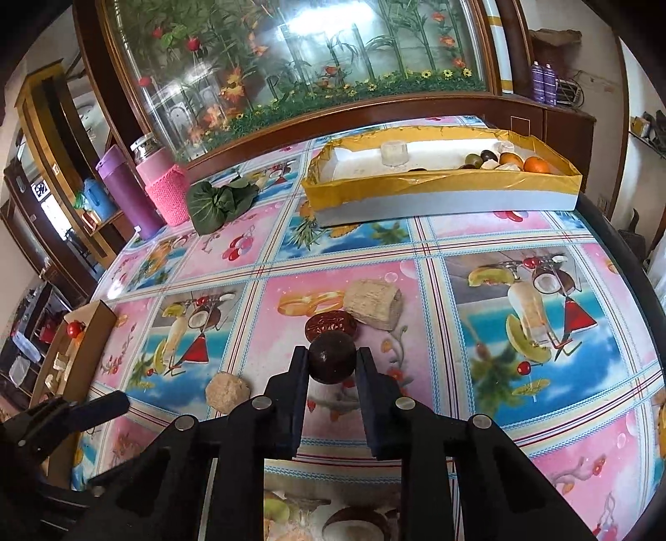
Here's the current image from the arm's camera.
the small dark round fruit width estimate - 2.2 cm
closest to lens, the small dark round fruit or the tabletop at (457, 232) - The small dark round fruit
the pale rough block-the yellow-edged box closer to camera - The pale rough block
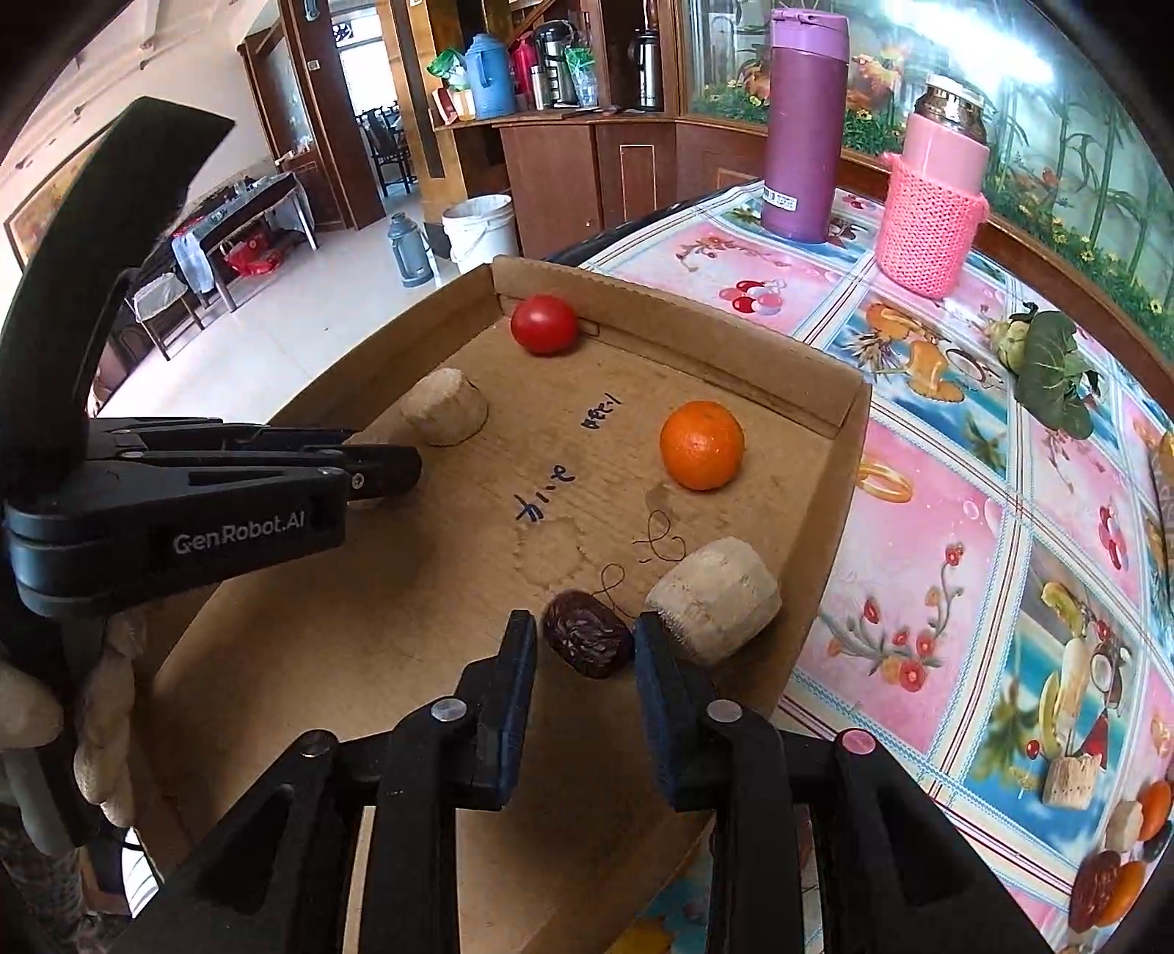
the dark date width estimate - 2.1 cm
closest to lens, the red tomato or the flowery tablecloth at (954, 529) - The flowery tablecloth
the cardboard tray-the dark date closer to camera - The dark date
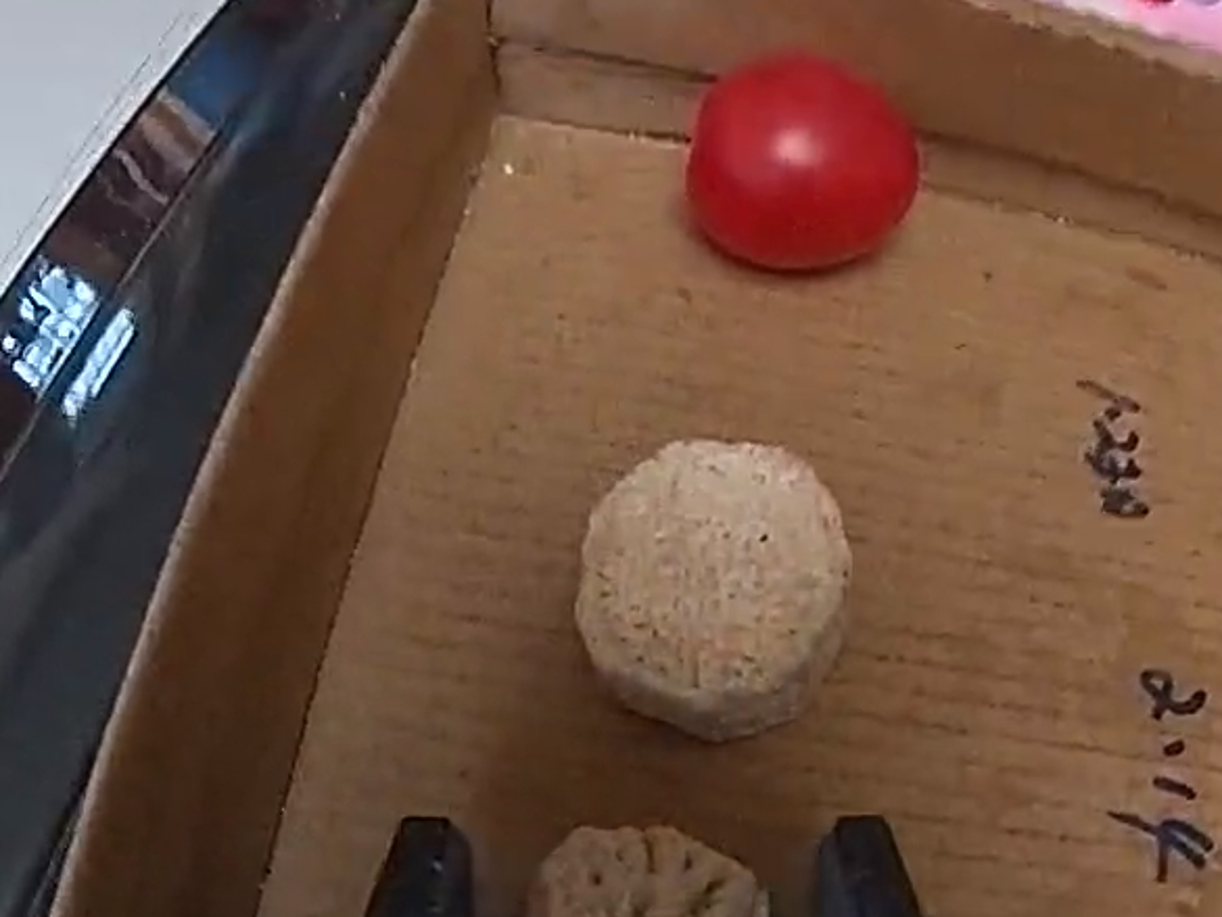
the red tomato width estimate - 3.2 cm
